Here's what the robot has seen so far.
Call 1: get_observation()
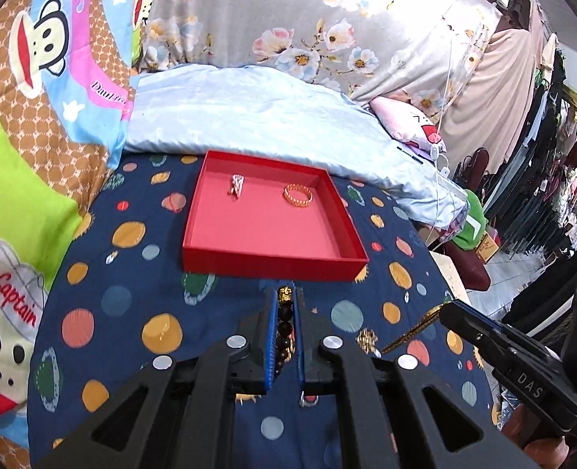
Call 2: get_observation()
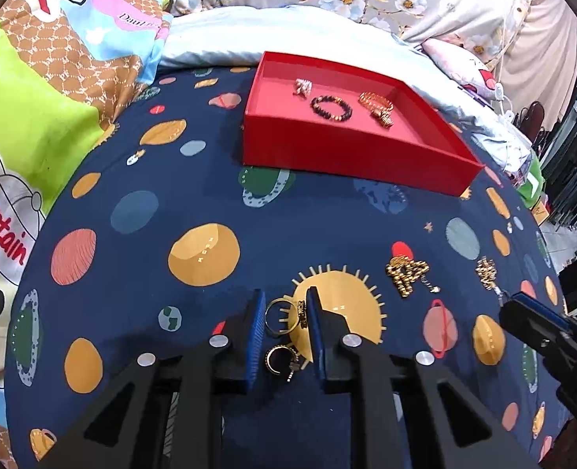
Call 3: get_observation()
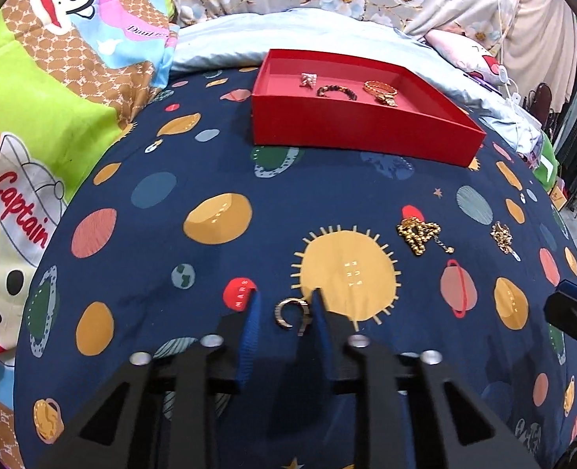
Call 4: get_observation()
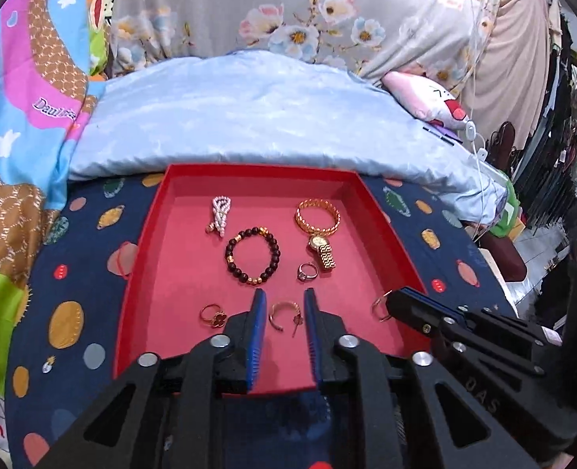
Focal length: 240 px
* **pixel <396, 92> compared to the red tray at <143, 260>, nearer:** red tray at <143, 260>
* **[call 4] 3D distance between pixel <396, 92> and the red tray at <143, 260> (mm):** 1149
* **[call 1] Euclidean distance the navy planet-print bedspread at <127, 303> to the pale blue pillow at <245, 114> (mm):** 579
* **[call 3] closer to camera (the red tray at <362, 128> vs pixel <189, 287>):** pixel <189, 287>
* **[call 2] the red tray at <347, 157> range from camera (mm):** 189
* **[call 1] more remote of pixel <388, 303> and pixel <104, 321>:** pixel <388, 303>
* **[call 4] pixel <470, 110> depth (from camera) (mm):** 897
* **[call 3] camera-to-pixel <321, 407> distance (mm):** 94
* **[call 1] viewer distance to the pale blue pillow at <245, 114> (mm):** 620
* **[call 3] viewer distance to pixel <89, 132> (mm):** 186
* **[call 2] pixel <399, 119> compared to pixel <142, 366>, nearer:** pixel <142, 366>
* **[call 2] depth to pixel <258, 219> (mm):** 168
